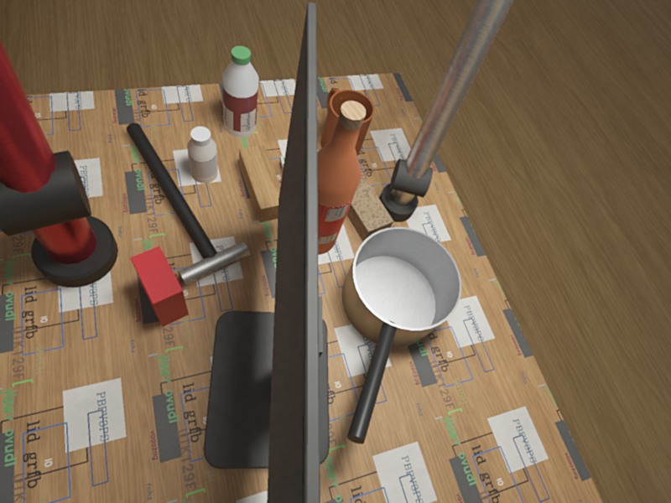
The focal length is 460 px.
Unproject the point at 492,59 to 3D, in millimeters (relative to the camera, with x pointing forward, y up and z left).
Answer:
(2516, 1045, -857)

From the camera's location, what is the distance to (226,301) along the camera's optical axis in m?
0.72

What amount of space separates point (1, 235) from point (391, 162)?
2.208 feet

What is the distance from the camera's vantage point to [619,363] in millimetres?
1781

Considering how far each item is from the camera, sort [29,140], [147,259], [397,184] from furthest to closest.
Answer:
1. [397,184]
2. [147,259]
3. [29,140]

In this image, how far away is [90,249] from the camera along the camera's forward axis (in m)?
0.67

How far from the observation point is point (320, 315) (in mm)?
440

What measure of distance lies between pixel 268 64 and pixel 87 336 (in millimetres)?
1814

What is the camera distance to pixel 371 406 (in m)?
0.57

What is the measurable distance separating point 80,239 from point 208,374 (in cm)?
25.8

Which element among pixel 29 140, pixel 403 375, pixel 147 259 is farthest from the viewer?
pixel 403 375

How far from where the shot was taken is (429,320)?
0.77 m

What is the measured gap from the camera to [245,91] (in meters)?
0.78

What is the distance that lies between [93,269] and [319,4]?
2245 millimetres

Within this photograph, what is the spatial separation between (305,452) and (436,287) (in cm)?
56.3

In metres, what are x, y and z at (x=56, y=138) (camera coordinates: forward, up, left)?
(0.797, 0.195, 0.482)

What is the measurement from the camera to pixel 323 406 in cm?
66.4

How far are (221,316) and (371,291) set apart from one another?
246 mm

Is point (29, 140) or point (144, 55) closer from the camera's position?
point (29, 140)

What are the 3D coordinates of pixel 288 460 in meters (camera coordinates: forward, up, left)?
(0.324, -0.147, 0.033)

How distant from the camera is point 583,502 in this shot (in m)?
0.68

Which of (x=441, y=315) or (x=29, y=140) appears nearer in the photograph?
(x=29, y=140)

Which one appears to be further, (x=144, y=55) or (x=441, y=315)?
(x=144, y=55)
